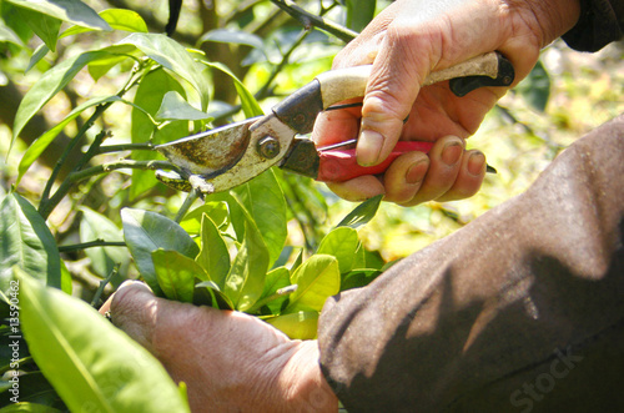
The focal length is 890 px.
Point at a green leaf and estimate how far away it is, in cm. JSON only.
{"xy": [147, 127], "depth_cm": 51.4}
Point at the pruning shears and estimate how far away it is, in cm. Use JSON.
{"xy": [291, 129], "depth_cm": 47.4}
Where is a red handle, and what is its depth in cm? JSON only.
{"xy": [352, 169], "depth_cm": 51.9}
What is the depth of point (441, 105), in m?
0.587
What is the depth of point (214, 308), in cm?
40.1
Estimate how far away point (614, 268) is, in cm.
34.2
